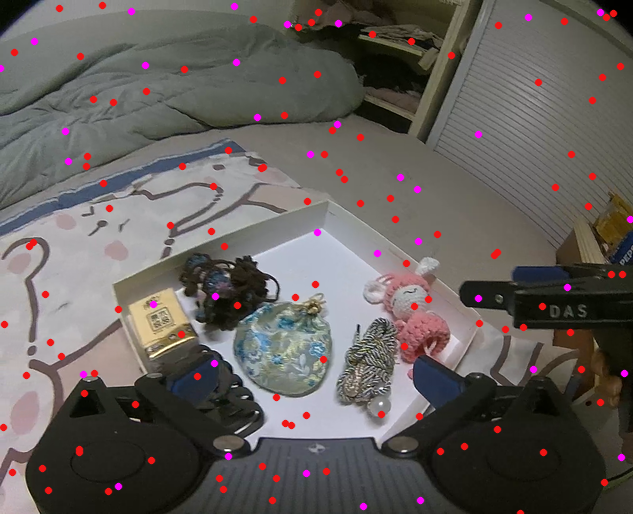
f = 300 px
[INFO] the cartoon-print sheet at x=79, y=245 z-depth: 311mm.
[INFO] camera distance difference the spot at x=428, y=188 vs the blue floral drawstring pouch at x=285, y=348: 448mm.
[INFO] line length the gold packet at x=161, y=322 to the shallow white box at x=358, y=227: 278mm.
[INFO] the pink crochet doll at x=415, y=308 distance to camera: 312mm.
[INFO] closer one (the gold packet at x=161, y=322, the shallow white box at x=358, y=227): The gold packet.
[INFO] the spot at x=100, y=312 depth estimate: 265mm.
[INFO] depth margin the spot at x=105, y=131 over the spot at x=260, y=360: 211mm.
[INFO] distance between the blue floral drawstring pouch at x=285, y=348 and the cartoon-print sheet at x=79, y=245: 326mm.
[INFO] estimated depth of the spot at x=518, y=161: 749mm.
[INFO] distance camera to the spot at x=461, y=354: 282mm.
